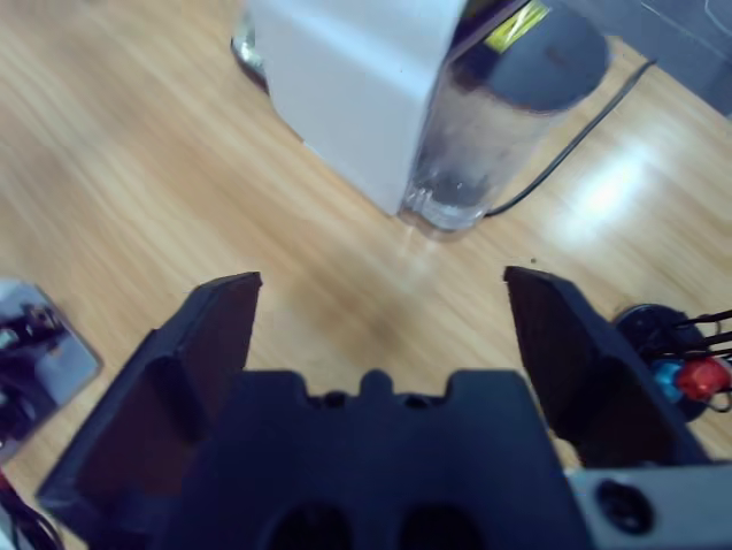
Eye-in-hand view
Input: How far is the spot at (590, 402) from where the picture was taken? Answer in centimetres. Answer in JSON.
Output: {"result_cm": 7.6}
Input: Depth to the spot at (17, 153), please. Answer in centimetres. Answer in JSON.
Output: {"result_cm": 34.5}
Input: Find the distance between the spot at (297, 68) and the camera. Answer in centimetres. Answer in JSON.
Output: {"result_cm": 28.1}
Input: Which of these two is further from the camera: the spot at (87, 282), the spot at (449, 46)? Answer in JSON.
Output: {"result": "spot at (87, 282)"}
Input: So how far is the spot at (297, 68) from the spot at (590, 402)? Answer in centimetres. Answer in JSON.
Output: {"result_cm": 30.2}
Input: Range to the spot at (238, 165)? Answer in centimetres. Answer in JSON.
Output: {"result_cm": 35.4}
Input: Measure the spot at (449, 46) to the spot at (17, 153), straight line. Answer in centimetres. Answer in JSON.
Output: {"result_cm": 42.6}
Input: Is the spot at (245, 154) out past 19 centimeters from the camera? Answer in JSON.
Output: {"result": true}
